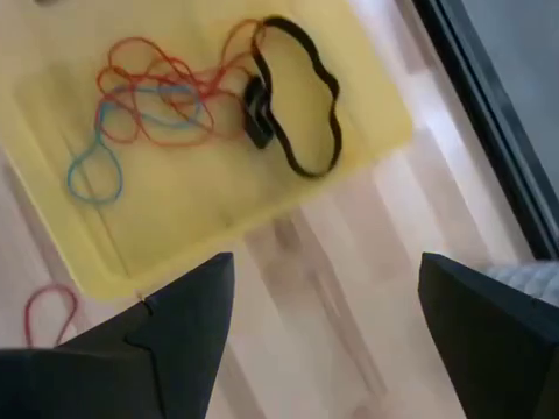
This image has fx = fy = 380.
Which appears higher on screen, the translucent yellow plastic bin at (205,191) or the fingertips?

In the photo, the translucent yellow plastic bin at (205,191) appears higher than the fingertips.

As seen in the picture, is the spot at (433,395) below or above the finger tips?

The spot at (433,395) appears below the finger tips in the picture.

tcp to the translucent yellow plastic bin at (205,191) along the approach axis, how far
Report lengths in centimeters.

Roughly 19.0 cm ahead of the tips.

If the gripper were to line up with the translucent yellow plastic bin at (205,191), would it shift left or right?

I'd say left.

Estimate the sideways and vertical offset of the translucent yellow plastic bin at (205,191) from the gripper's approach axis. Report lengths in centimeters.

Shift 8.5 cm left and 3.6 cm down.

